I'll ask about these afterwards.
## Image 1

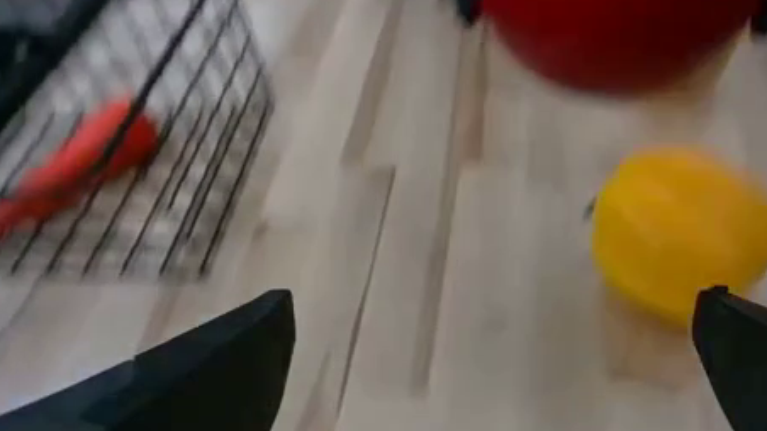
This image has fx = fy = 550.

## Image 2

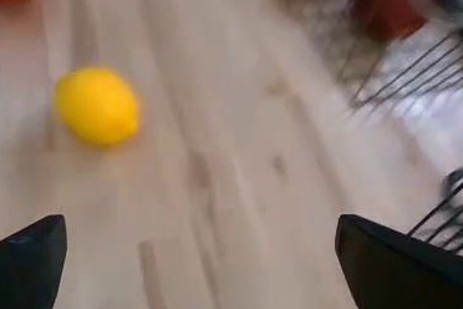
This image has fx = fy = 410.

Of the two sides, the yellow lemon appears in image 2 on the left.
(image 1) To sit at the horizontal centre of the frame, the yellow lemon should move left.
